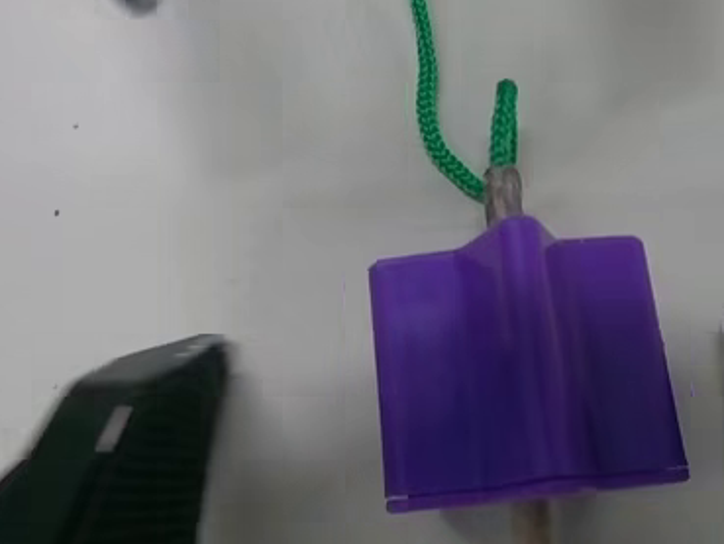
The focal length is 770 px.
farther of the spot at x=350, y=256 and the purple block at x=526, y=391: the spot at x=350, y=256
the spot at x=258, y=189 depth (from camera): 11.6 centimetres
line length the spot at x=420, y=16 to the purple block at x=526, y=391: 6.5 centimetres
the spot at x=134, y=403-to-spot at x=250, y=342 depth gap: 3.4 centimetres
the spot at x=703, y=293 depth from viewpoint: 10.5 centimetres
the spot at x=420, y=16 depth beyond the spot at x=197, y=464: 3.0 centimetres
the spot at x=703, y=293 distance from the spot at x=350, y=256: 5.0 centimetres
